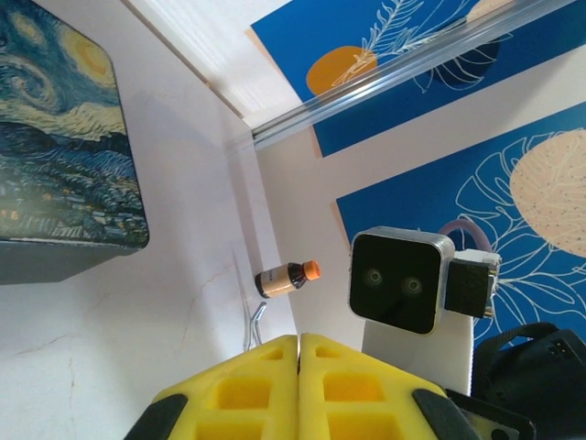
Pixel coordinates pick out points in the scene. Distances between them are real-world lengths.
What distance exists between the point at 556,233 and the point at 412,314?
2.031 ft

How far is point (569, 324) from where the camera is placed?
582 millimetres

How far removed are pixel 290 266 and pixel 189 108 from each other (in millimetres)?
306

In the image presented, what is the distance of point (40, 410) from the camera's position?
236 millimetres

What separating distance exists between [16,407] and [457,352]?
10.34 inches

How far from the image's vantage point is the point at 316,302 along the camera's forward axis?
2.460 ft

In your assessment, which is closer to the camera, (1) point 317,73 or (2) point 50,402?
(2) point 50,402

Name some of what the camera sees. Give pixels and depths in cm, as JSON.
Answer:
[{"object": "thin silver hook", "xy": [255, 323], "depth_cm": 52.5}]

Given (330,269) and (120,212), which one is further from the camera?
(330,269)

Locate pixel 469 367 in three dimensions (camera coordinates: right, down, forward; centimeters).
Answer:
(7.8, 6.5, 15.8)

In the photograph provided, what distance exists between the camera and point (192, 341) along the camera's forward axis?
0.40 meters

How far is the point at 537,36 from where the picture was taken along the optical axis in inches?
28.33

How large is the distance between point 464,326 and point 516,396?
0.237ft

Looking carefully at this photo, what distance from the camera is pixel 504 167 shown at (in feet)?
2.25

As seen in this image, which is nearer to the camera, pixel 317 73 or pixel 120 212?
pixel 120 212

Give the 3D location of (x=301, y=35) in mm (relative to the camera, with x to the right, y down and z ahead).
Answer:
(16, -352, 685)

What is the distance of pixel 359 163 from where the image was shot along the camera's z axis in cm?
80.6

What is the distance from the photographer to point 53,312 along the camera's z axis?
0.875ft
